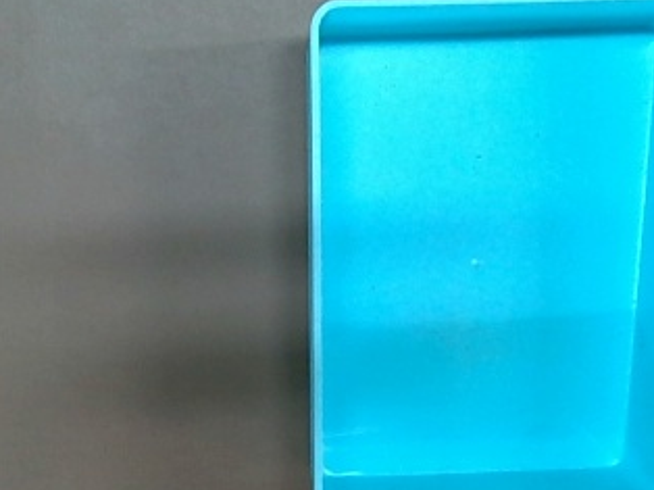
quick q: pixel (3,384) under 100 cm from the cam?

Yes.

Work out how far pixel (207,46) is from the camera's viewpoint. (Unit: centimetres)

50.4

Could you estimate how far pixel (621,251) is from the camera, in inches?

22.3

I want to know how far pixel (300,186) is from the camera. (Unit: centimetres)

52.8

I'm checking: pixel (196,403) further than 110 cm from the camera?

No.

